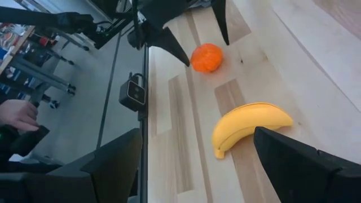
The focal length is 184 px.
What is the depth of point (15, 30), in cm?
305.4
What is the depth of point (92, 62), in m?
3.434
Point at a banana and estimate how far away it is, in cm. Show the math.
Location: (248, 127)
Edges: (211, 141), (279, 108)
Span in pixels = √((279 − 211)² + (141 − 108)²) = 76 px
True span ≈ 8.6 cm
Depth = focal length × true span / span in pixels = 184 × 8.6 / 76 = 20.8 cm
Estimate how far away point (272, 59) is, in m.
0.257
